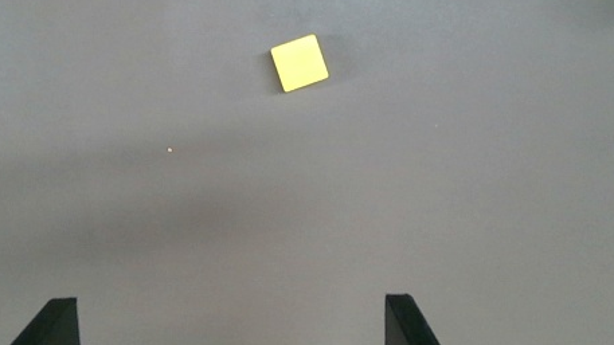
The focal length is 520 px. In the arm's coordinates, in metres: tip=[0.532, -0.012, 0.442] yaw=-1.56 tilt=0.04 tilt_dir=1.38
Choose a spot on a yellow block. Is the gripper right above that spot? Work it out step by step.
Yellow block: at (300, 66)
Spot straight below the gripper: (269, 126)
Gap right in the image ≈ 0.034 m
Gap up in the image ≈ 0.070 m
Image right, in the arm's axes = (cos(yaw), sin(yaw)) = (cos(-1.56), sin(-1.56)) = (0.011, -1.000)
Image up, in the arm's axes = (-sin(yaw), cos(yaw)) = (1.000, 0.011)
Move = gap right × image right + gap up × image up = 0.034 × (0.011, -1.000) + 0.070 × (1.000, 0.011) = (0.070, -0.033) m
Target = tip + move = (0.532, -0.012) + (0.070, -0.033) = (0.602, -0.045) m
Distance to move = √(0.070² + (-0.033)²) = 0.077 m
Lined up (within 0.02 m)? 0.077 ≥ 0.02, so no
